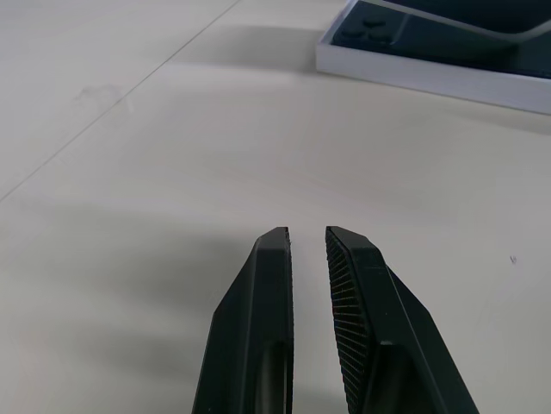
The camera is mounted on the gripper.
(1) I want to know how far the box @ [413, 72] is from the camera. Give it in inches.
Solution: 7.8 inches
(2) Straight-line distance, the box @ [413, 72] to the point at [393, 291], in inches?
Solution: 6.9 inches
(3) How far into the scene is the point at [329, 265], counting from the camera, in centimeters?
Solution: 8.9 centimeters
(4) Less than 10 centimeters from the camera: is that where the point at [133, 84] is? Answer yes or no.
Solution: no
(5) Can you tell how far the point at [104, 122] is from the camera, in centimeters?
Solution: 20.3 centimeters
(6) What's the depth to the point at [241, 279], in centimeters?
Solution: 7.1 centimeters
